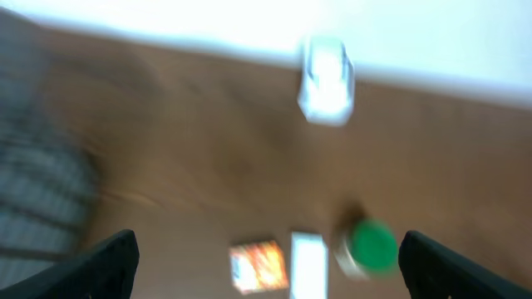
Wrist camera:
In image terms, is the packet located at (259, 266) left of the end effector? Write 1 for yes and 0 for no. 1
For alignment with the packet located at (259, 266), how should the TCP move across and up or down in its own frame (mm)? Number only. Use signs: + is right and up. [-12, -260]
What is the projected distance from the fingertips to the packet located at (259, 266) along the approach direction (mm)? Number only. 212
